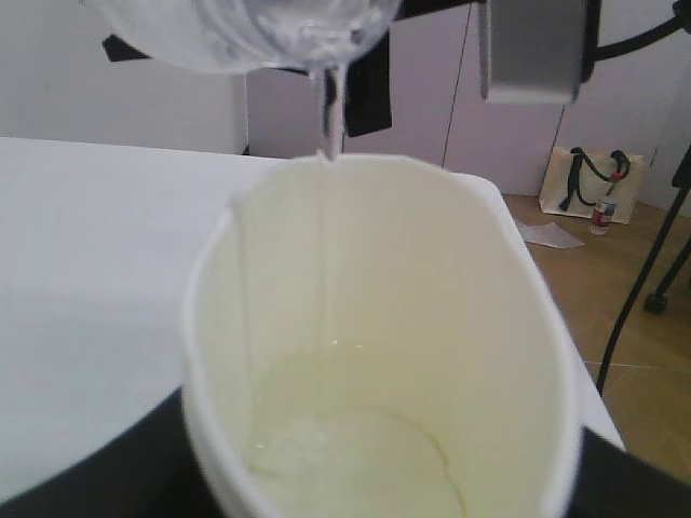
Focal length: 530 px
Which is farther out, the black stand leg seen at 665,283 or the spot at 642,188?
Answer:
spot at 642,188
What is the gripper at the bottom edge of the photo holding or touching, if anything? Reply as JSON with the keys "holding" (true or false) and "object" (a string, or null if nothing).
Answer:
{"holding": true, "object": "cream cup"}
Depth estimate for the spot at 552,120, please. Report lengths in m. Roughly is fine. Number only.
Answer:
2.0
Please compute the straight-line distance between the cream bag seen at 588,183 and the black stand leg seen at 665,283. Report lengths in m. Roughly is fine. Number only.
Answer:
0.6
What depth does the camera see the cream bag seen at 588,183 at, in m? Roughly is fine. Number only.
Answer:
2.0
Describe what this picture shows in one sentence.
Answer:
A pale cream cup fills the foreground in front of a white table, with a clear object just above its rim and a bag and a bottle on the brown floor in the background.
